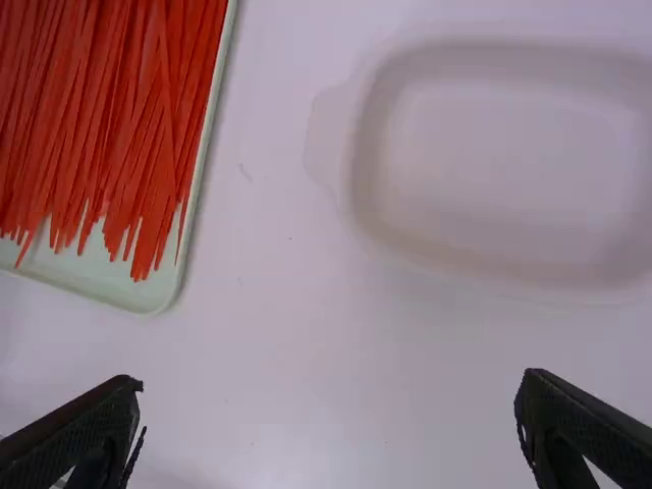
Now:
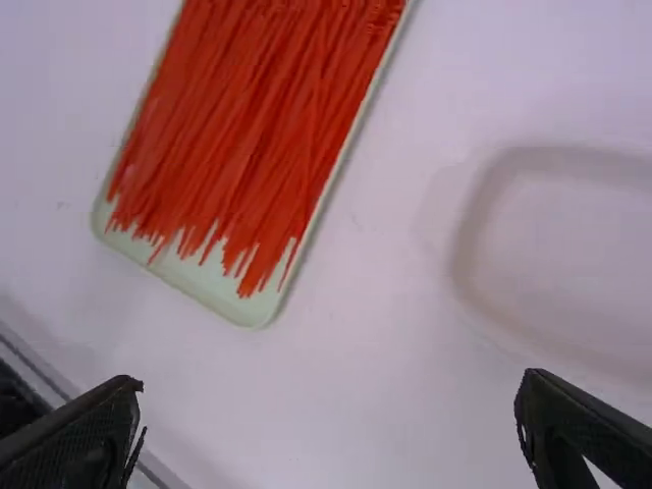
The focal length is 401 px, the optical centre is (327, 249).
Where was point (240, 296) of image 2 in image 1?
[135, 280]
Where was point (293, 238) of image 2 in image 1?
[179, 204]
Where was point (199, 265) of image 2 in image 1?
[78, 255]
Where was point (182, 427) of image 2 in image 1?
hidden
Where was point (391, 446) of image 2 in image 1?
[328, 401]
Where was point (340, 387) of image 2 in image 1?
[265, 354]
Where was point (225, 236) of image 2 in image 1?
[101, 217]
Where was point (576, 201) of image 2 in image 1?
[471, 105]
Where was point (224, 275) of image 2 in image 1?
[111, 260]
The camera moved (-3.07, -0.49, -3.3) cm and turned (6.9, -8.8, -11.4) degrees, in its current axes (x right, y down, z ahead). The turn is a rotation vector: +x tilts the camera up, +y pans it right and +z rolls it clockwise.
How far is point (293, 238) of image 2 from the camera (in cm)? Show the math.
Same point in image 1: (179, 204)
Lens distortion: small
Without the rotation = (179, 204) rotated by (-6.9, 8.8, 11.4) degrees = (253, 232)
Parallax in x = 253 - 293 = -40 px
Pixels from centre = 253 - 327 = -74 px
Depth = (focal length * move right - pixels from centre * move ahead) / parallax = (401 * (-3.07) - (-74) * (-3.3)) / (-40) = (-1231.07 - 244.2) / (-40) = -1475.27 / (-40) = 36.9 cm
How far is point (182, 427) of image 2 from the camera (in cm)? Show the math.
Same point in image 1: hidden, so can't triangulate
Depth by eye: about 37.8 cm
